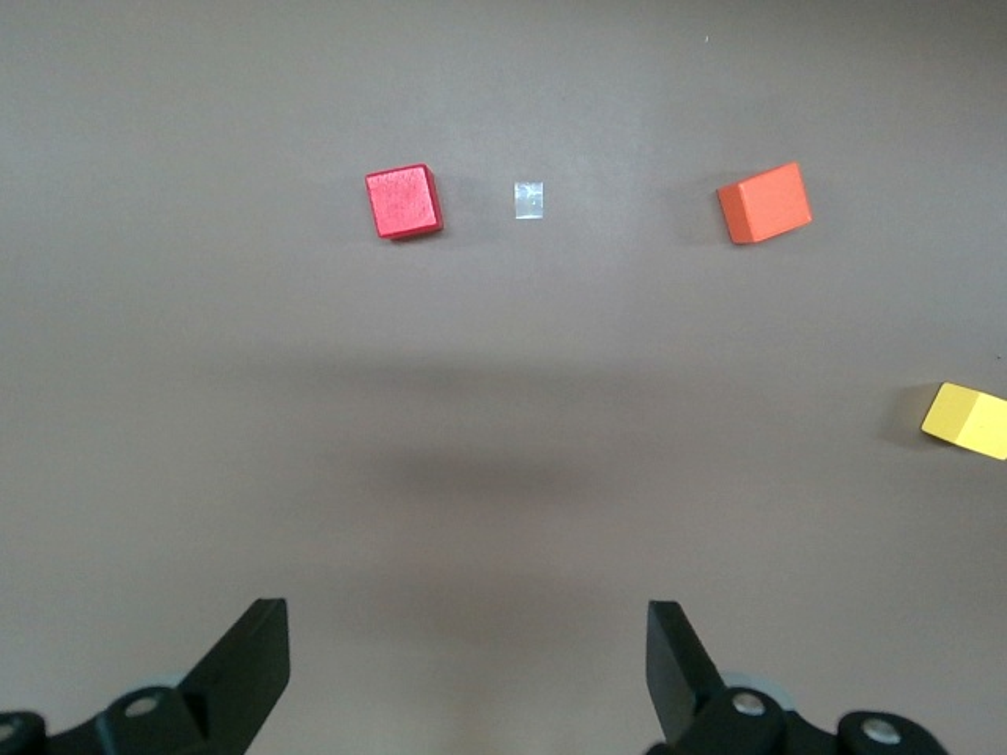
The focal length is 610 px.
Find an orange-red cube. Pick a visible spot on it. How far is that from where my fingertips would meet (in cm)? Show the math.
Where the fingertips would meet: pixel (470, 614), depth ≈ 16.4 cm
Orange-red cube: pixel (767, 203), depth ≈ 48.5 cm
Forward = object depth − fingertip depth = 48.5 − 16.4 = 32.1 cm
Right of the fingertips ≈ 21.7 cm
Down from the fingertips ≈ -20.7 cm
Straight-line distance = √(forward² + right² + down²) = √(32.1² + 21.7² + (-20.7)²) = 43.9 cm
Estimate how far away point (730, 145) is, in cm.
52.0
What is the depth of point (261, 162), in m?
0.51
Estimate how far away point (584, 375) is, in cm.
55.9
